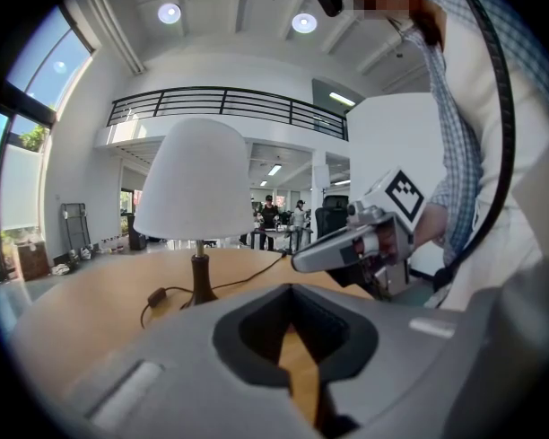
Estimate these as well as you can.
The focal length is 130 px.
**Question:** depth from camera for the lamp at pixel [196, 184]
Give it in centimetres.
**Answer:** Around 13.8 centimetres

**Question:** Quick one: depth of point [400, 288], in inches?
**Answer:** Around 5.0 inches

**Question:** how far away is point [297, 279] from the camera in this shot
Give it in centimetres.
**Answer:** Around 38.8 centimetres

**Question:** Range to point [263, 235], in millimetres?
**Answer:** Around 2849 millimetres

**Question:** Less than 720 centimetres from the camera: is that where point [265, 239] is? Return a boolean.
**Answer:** True

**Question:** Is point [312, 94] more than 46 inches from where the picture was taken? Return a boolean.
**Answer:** True

